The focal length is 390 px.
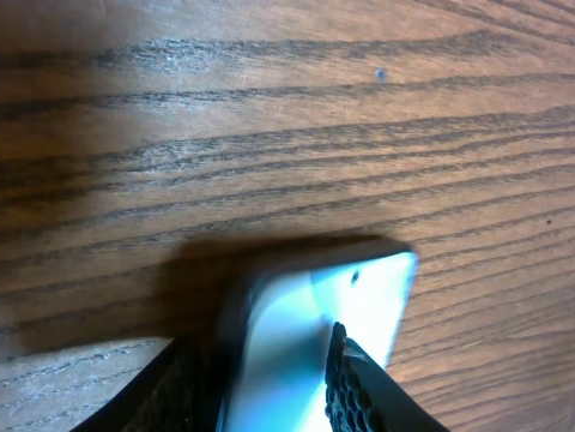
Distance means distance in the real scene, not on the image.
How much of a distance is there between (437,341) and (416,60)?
10.8 cm

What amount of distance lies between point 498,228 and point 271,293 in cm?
10.9

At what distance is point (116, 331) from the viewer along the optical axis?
9.4 centimetres

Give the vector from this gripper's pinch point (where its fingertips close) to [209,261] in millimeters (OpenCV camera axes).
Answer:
(-16, -22, 6)

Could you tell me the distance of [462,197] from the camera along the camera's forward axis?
14.0 centimetres

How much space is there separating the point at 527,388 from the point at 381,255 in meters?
0.160

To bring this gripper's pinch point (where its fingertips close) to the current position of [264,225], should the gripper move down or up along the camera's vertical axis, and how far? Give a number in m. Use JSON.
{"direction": "up", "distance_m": 0.031}

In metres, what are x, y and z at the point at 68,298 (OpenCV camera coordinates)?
(-0.050, 0.019, 0.087)

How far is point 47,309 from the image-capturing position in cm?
8.5

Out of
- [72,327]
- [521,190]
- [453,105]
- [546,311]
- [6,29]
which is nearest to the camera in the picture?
[6,29]

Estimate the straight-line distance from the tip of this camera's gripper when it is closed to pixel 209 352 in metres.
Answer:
0.022

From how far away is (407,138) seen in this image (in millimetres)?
120

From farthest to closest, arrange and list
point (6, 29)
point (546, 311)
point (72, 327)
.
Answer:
point (546, 311), point (72, 327), point (6, 29)

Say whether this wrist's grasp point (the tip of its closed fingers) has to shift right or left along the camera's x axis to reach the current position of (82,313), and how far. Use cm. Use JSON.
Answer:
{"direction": "left", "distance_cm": 4.4}

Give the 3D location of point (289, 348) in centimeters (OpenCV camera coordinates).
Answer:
(0.0, 3.3, 9.6)

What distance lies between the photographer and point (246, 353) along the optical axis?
91 millimetres

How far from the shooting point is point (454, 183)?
136 mm

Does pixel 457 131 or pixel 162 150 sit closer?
pixel 162 150

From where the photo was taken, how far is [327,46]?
0.099m

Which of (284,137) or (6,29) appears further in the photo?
(284,137)

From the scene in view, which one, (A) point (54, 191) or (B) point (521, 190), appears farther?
(B) point (521, 190)

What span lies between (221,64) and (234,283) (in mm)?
56

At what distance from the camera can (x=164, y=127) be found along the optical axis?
8.6cm

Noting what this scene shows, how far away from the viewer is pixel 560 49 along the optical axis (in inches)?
5.56

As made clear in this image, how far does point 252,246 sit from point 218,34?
5.3 cm

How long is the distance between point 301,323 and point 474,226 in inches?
3.43

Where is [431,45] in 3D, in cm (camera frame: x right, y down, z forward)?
(4.2, -4.9, 11.4)
